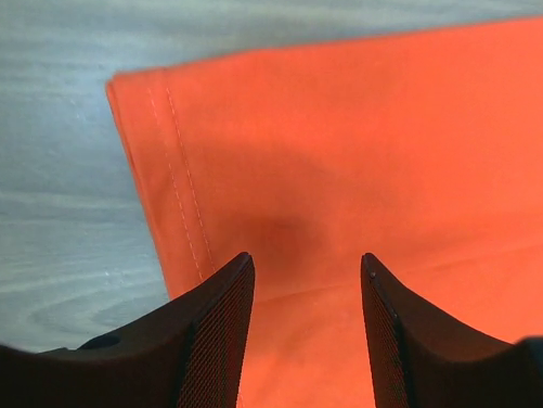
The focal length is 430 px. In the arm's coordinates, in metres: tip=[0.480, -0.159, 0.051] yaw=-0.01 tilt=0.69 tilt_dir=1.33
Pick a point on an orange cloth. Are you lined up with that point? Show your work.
Orange cloth: pixel (489, 156)
Going straight down, the gripper lands at: (296, 234)
Offset right in the picture ≈ 0.084 m
Offset up in the picture ≈ 0.031 m
Picture right, in the arm's axes = (cos(yaw), sin(yaw)) = (cos(-0.01), sin(-0.01)) = (1.000, -0.010)
Picture up, in the arm's axes = (-sin(yaw), cos(yaw)) = (0.010, 1.000)
Move = offset right × picture right + offset up × picture up = 0.084 × (1.000, -0.010) + 0.031 × (0.010, 1.000) = (0.084, 0.030) m
Goal = tip + move = (0.480, -0.159) + (0.084, 0.030) = (0.564, -0.129) m
Length of the move = √(0.084² + 0.030²) = 0.089 m
Lined up (within 0.02 m)? 0.089 ≥ 0.02, so no
